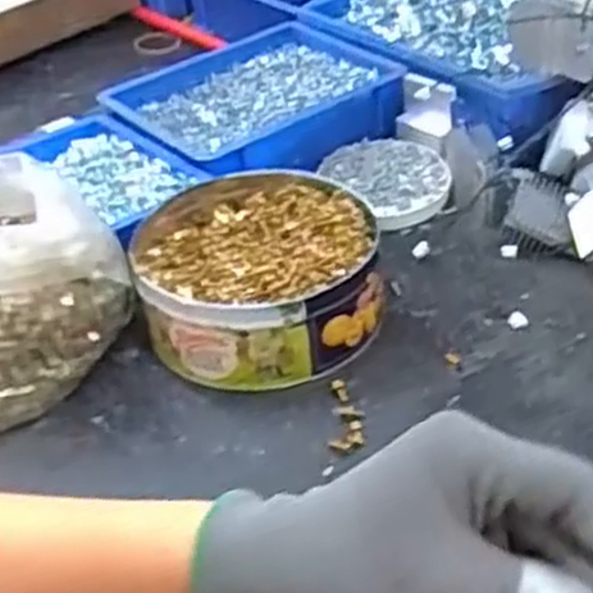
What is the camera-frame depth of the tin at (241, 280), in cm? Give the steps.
Edge pixels: (134, 280), (386, 281)
Real size across the line of sight ≈ 15.8 cm
Size in the image = √((386 − 134)² + (281 − 280)²) = 252 px
Focal length ≈ 980 px
Depth = focal length × real size / size in the image = 980 × 15.8 / 252 = 61.4 cm
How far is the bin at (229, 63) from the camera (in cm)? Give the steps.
Edge pixels: (99, 100), (403, 69)
Real size across the line of sight ≈ 24.1 cm
Size in the image = √((403 − 99)² + (100 − 69)²) = 306 px
Depth = focal length × real size / size in the image = 980 × 24.1 / 306 = 77.2 cm
